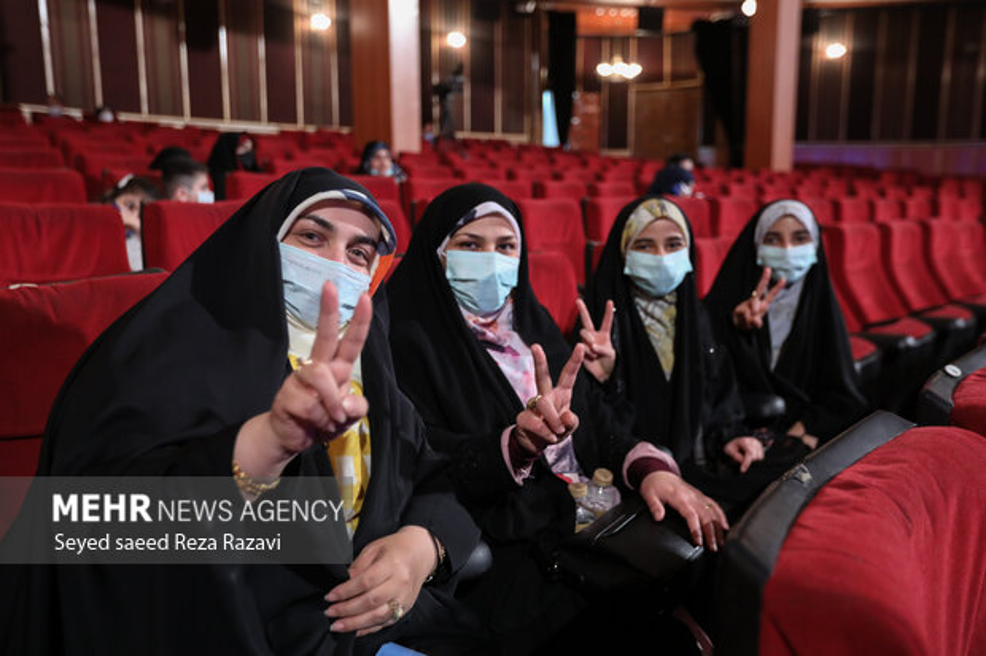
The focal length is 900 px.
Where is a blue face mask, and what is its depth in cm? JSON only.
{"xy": [312, 281], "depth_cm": 141.1}
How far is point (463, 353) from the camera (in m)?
1.856
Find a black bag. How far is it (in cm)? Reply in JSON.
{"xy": [628, 553], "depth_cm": 152.0}
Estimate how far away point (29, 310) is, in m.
1.610
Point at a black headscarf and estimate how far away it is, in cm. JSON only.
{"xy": [644, 369], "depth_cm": 225.5}
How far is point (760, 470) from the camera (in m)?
2.130
